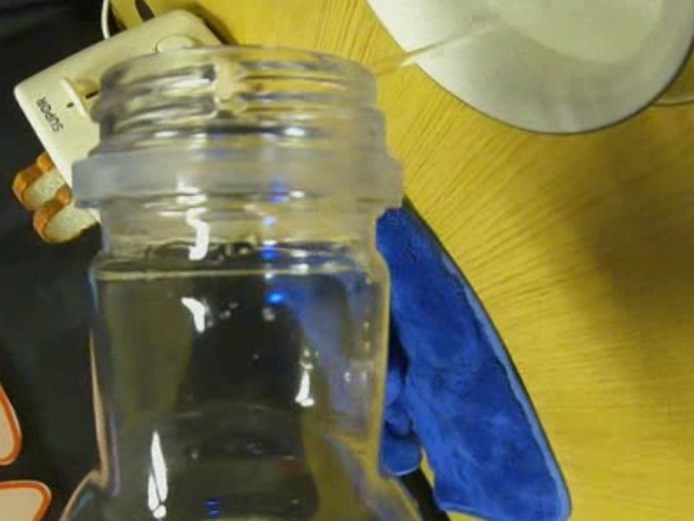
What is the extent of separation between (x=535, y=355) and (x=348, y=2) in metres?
0.232

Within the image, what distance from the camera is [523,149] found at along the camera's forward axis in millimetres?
229

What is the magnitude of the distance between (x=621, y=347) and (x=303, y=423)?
0.199 meters

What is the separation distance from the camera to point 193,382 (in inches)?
2.87

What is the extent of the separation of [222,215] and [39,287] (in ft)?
1.631

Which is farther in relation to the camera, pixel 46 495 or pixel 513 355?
pixel 46 495

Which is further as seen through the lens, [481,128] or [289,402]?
[481,128]

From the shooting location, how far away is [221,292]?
7.3 centimetres

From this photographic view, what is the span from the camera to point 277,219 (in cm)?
7.5

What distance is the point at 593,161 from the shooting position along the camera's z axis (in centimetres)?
19.6

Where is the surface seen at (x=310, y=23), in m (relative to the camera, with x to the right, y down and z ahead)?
(-0.015, -0.163, 0.309)

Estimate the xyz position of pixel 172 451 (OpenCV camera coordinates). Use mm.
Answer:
(-25, 31, 72)

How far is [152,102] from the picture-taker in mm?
74

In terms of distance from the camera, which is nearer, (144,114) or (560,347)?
(144,114)

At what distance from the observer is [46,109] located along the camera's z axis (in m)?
0.333

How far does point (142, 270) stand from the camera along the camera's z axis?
73 millimetres

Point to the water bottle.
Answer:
(242, 441)

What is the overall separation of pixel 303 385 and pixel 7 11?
0.657 m
